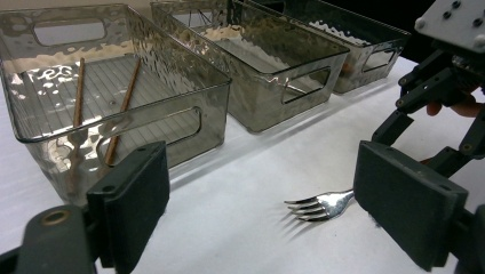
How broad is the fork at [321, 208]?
Around 2.4cm, I'd say.
